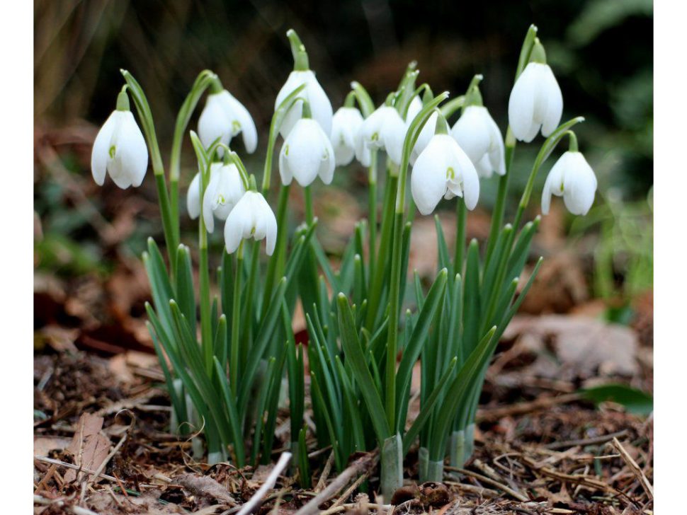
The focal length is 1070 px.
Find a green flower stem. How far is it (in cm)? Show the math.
Pixel: (396, 250)
Edge pixels: (390, 426), (438, 95)
Span in the image = sqrt((438 - 390)**2 + (426 - 95)**2) = 334 px
Real span ~ 9.4 cm
Distance from the camera = focal length * real span / span in the image = 1070 * 9.4 / 334 = 30.1 cm
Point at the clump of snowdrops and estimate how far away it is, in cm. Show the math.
Pixel: (372, 269)
Edge pixels: (163, 368), (581, 117)
Span in the image = sqrt((581 - 163)**2 + (368 - 117)**2) = 488 px
Real span ~ 14.9 cm
Distance from the camera = focal length * real span / span in the image = 1070 * 14.9 / 488 = 32.7 cm
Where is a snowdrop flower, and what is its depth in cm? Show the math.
Pixel: (305, 93)
Edge pixels: (292, 30), (325, 132)
Span in the image = sqrt((325 - 292)**2 + (132 - 30)**2) = 107 px
Real span ~ 3.2 cm
Distance from the camera = focal length * real span / span in the image = 1070 * 3.2 / 107 = 32.0 cm
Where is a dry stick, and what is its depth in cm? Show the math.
Pixel: (525, 407)
Edge pixels: (477, 417), (581, 395)
Span in the image = sqrt((581 - 477)**2 + (417 - 395)**2) = 106 px
Real span ~ 4.3 cm
Distance from the camera = focal length * real span / span in the image = 1070 * 4.3 / 106 = 43.4 cm
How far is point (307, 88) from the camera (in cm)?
31.9
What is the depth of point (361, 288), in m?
0.348
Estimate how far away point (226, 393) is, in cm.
32.2
